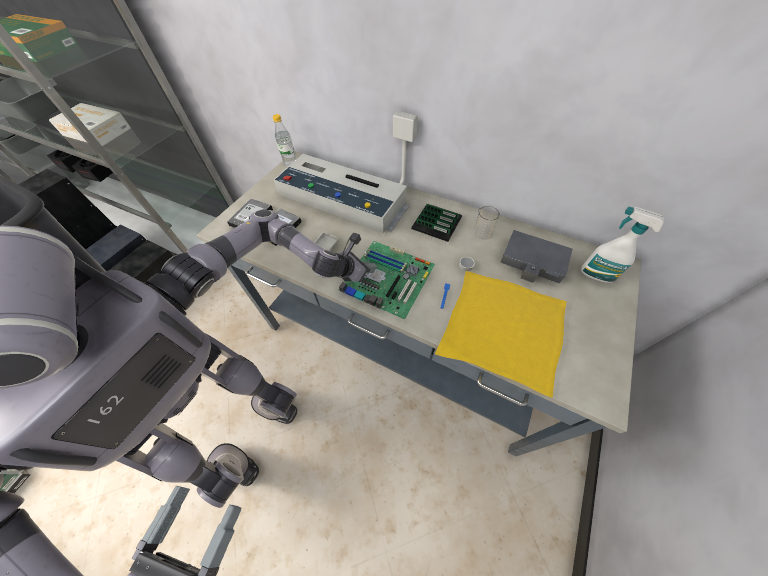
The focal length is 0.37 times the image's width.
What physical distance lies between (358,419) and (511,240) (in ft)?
3.69

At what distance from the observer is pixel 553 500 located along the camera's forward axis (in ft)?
4.46

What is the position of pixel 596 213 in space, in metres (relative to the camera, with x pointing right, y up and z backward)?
(0.709, 0.249, -1.028)

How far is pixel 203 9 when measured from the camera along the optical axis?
114.9 cm

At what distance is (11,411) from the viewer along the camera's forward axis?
495 mm

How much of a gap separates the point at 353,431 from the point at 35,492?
1.48 metres

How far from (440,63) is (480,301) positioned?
2.381 ft

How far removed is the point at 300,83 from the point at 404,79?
45.1cm

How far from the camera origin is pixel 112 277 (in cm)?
64.4

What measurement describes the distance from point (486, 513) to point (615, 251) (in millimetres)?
1193

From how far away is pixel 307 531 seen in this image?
4.324 feet

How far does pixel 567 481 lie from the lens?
139.7 centimetres

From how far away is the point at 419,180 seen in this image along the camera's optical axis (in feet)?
4.17

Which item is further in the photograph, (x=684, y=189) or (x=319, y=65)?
(x=319, y=65)

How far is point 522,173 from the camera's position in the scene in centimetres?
104.4

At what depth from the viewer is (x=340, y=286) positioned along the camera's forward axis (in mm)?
995

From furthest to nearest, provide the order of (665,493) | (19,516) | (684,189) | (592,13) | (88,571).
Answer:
1. (88,571)
2. (665,493)
3. (684,189)
4. (592,13)
5. (19,516)

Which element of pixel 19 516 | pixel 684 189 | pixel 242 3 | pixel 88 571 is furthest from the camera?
pixel 88 571

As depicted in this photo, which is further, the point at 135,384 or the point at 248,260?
the point at 248,260

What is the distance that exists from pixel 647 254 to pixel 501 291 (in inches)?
21.03

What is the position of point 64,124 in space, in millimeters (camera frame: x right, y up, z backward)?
(-1536, 786, -1480)

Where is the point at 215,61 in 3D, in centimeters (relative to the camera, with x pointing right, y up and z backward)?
(-71.5, 96.1, -130.6)

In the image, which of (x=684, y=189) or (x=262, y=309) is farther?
(x=262, y=309)
